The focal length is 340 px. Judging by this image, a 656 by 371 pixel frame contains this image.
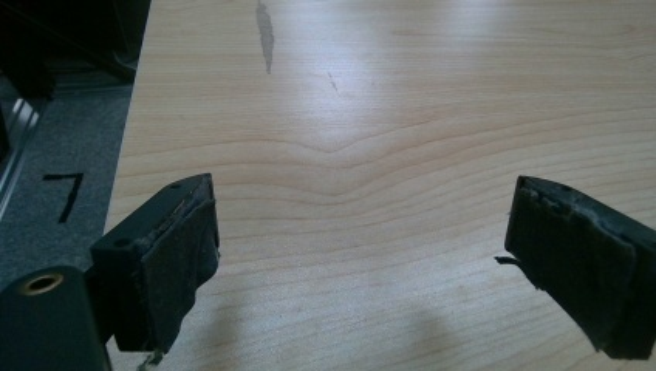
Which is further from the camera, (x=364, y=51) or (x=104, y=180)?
(x=104, y=180)

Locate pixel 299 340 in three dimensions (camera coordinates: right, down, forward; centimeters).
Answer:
(-0.8, 4.5, 9.7)

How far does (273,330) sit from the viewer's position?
0.098 meters

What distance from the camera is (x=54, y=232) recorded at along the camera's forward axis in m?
0.804

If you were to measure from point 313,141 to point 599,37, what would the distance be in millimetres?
260

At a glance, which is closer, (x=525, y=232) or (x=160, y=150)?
(x=525, y=232)

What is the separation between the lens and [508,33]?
24.5 cm

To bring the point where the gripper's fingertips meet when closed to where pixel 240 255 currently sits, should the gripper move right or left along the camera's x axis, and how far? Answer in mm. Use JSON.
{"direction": "left", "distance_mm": 39}

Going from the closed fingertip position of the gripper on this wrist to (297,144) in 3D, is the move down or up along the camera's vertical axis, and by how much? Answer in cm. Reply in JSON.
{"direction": "up", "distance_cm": 2.4}

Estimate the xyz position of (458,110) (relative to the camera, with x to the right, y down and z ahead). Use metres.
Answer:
(0.070, -0.039, 0.177)

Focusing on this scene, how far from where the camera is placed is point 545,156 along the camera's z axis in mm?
160

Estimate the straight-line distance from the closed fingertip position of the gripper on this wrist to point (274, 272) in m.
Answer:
0.035

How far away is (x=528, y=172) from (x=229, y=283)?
0.137m

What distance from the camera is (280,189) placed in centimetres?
13.1

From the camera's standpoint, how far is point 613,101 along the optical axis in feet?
0.657

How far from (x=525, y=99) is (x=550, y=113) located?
0.050 ft

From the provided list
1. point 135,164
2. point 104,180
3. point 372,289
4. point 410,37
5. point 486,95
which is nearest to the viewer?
point 372,289

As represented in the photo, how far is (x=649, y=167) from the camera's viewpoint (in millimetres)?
164

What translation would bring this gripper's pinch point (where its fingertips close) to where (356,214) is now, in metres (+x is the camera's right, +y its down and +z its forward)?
(0.001, 0.004, 0.015)

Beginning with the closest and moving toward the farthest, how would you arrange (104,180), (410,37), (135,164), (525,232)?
(525,232), (135,164), (410,37), (104,180)

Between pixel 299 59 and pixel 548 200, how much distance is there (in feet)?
0.500

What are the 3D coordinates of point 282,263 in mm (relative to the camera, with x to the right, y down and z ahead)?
(-15, 26, 111)

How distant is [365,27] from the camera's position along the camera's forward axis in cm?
22.7

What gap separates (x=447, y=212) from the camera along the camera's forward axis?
13.3cm

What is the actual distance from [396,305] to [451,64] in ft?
0.529

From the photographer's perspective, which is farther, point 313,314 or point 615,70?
point 615,70

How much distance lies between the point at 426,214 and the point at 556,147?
89mm
